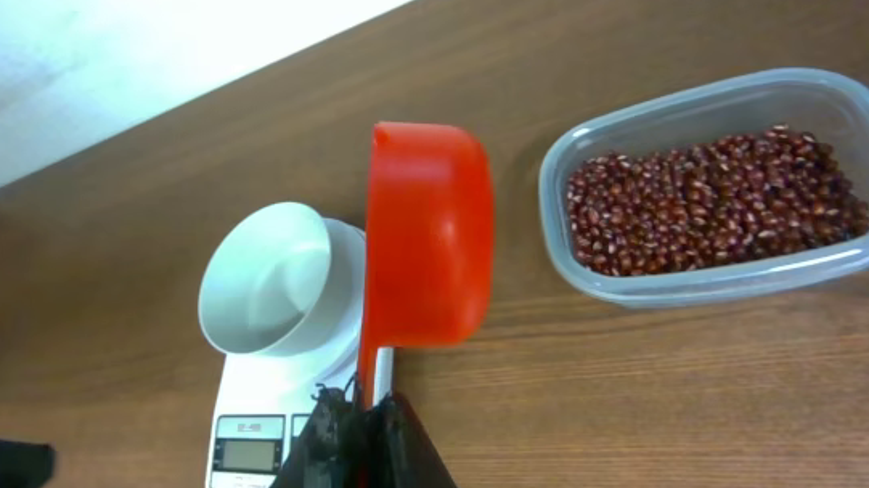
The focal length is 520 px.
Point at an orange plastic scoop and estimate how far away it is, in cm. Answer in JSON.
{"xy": [429, 199], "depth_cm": 9.5}
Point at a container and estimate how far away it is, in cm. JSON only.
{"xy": [811, 98], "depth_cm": 26.9}
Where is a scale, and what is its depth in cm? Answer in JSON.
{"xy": [269, 384], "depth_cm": 40.3}
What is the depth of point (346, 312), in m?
0.38
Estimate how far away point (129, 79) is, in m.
0.73
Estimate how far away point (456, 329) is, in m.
0.10
